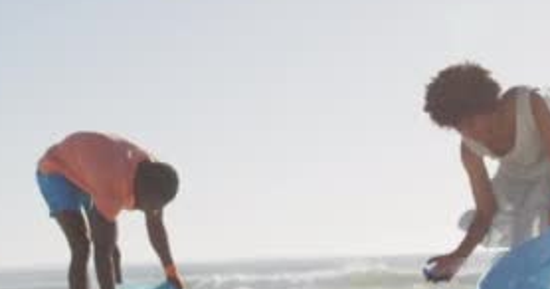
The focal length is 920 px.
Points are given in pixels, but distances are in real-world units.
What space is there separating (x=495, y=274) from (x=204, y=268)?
2246 cm

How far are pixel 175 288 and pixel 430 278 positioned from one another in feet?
3.70

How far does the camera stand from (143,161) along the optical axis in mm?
3661

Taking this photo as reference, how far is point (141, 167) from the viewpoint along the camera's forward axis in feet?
11.9

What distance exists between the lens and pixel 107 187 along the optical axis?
3655mm

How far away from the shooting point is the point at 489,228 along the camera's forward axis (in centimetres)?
438

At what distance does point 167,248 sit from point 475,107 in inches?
59.0

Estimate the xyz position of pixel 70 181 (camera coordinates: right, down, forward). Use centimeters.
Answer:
(-86, 16, 390)

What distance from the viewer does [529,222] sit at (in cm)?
428

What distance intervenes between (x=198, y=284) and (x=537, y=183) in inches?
437

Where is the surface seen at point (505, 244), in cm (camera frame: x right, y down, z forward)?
(112, 49, 445)

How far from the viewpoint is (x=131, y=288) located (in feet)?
13.5

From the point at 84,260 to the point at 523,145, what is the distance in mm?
2000

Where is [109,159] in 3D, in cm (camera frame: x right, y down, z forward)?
(-65, 6, 367)

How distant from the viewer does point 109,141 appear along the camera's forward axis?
374cm

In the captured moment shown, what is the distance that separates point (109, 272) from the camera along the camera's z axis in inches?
143

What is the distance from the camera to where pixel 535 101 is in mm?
3898
